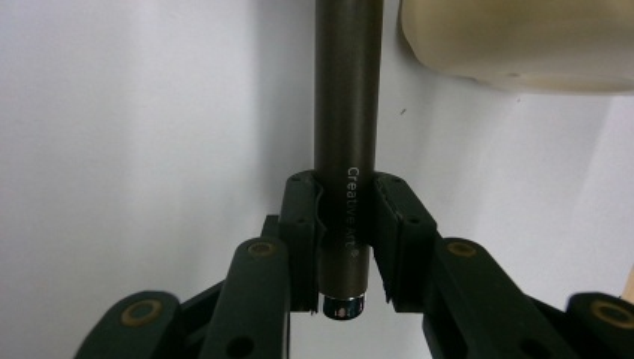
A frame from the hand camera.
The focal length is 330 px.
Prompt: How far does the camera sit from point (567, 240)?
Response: 180 millimeters

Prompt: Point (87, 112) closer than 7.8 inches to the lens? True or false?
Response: True

